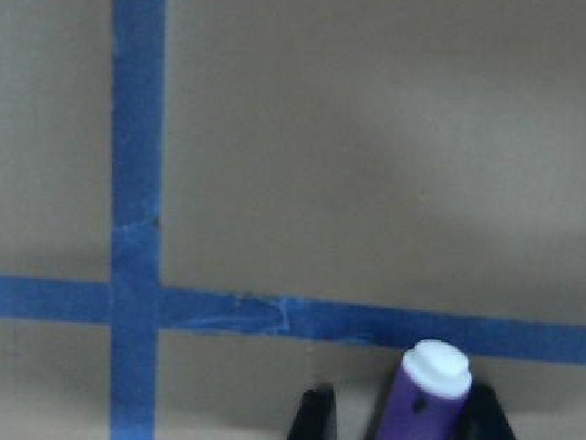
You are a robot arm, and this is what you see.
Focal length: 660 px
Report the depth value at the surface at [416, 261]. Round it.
14 cm
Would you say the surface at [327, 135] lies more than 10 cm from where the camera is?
yep
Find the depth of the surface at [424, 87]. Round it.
13 cm
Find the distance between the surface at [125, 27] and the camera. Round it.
13 cm
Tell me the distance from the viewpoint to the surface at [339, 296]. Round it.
14 cm
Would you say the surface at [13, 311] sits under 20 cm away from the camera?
yep
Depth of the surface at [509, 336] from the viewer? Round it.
15 cm
